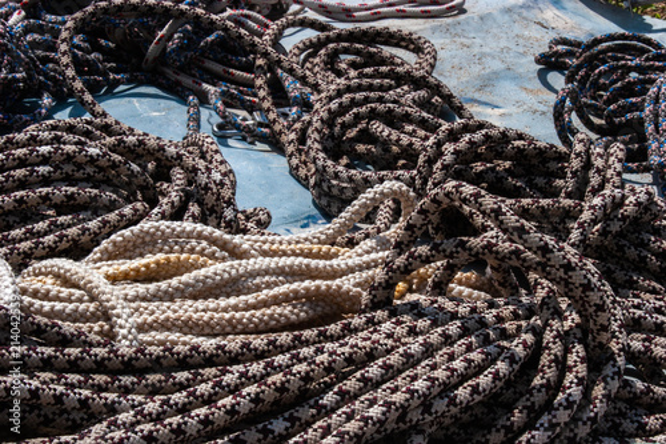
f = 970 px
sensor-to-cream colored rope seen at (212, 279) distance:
35.1 inches
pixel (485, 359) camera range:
31.7 inches
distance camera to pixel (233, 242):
37.1 inches
